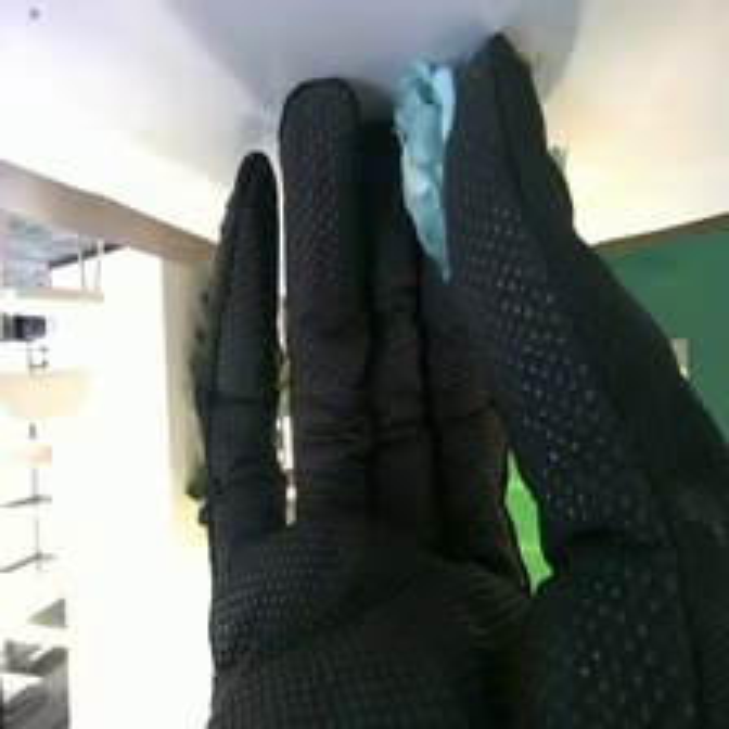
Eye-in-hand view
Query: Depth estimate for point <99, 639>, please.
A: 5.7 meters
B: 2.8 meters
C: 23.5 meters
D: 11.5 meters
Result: B: 2.8 meters
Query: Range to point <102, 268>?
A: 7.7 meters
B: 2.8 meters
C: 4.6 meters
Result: B: 2.8 meters
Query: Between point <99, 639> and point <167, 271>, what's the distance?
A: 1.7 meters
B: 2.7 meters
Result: A: 1.7 meters
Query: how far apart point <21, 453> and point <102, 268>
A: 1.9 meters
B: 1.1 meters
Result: B: 1.1 meters
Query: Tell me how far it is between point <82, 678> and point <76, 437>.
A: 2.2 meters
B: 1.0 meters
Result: B: 1.0 meters
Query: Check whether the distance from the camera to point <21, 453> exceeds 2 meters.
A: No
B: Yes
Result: B: Yes
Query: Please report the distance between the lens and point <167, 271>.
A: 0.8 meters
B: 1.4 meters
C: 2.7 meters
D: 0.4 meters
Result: C: 2.7 meters
